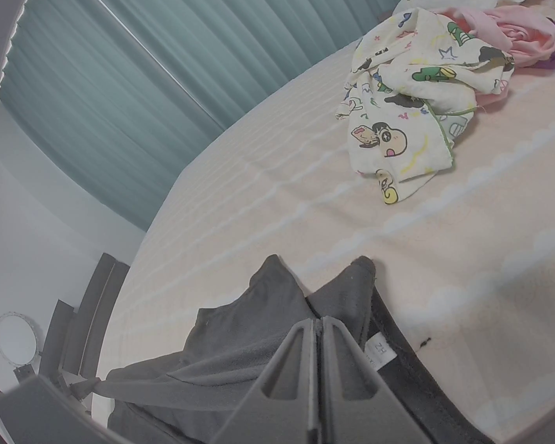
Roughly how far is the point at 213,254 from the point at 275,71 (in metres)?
1.379

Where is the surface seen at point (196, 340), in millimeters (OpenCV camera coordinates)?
(-101, 140, 220)

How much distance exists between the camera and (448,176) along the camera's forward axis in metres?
0.138

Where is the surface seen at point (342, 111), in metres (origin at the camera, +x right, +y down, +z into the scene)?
(0.108, -0.194, 0.314)

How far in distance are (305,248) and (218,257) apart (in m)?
0.165

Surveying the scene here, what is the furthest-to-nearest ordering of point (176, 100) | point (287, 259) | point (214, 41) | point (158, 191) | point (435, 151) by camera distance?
point (158, 191), point (176, 100), point (214, 41), point (287, 259), point (435, 151)

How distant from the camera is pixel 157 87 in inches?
49.21

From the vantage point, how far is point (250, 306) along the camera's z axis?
196mm

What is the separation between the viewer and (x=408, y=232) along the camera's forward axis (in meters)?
0.141

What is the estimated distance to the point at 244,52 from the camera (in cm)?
110.4

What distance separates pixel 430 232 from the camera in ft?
0.419

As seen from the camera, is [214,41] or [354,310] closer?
[354,310]

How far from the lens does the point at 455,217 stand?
11.8 cm

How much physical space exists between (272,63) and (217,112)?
527 millimetres

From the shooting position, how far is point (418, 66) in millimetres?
139

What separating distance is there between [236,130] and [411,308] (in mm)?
987

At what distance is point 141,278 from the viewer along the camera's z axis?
1.872 feet

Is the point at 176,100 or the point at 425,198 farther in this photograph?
the point at 176,100

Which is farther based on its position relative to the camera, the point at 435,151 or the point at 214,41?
the point at 214,41

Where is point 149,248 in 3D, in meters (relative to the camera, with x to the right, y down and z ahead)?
(-0.480, 0.098, 0.705)

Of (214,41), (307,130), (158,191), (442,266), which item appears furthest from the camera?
(158,191)

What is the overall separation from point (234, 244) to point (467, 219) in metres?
0.281

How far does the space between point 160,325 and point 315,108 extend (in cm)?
54.2
